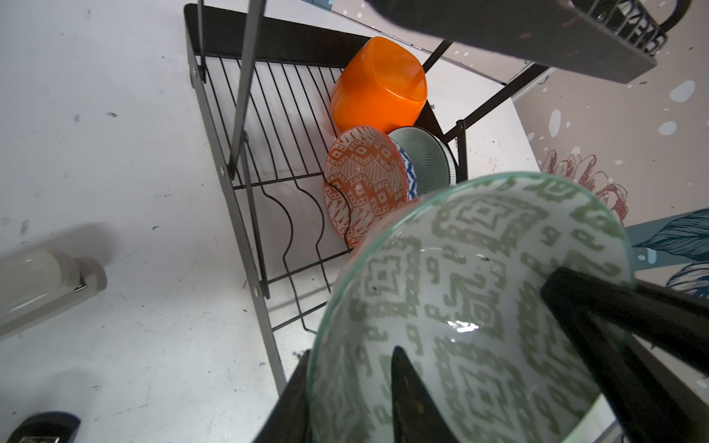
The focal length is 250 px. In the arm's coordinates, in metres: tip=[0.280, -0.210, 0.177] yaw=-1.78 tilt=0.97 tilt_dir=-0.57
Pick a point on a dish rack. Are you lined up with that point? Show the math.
Dish rack: pixel (271, 137)
Spot straight below the gripper: (339, 357)
Gap right in the picture ≈ -0.023 m
Gap up in the picture ≈ 0.210 m
Picture right, in the arm's axes = (cos(yaw), sin(yaw)) = (cos(-1.78), sin(-1.78)) = (-0.208, -0.978)
Picture up, in the arm's axes = (-sin(yaw), cos(yaw)) = (0.978, -0.208)
Move = gap right * picture right + gap up * picture up = -0.023 * (-0.208, -0.978) + 0.210 * (0.978, -0.208) = (0.210, -0.021) m
Target = tip + move = (0.280, -0.210) + (0.210, -0.021) = (0.490, -0.231) m
Length of the move = sqrt(0.210^2 + (-0.021)^2) = 0.211 m
Lined up (within 0.02 m)? 0.211 >= 0.02, so no
